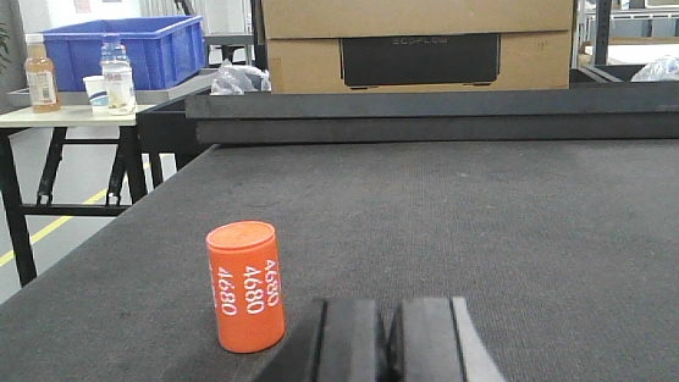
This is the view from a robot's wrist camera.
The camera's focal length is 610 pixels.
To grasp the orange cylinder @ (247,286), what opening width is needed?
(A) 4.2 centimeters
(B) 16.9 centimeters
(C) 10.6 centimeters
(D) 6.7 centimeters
A
